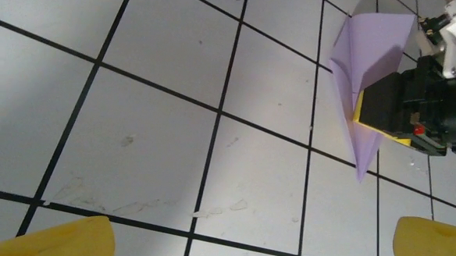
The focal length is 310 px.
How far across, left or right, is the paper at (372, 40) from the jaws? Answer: 0.152m right
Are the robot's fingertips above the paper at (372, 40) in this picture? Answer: no
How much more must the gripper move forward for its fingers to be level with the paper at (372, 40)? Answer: 0.323m
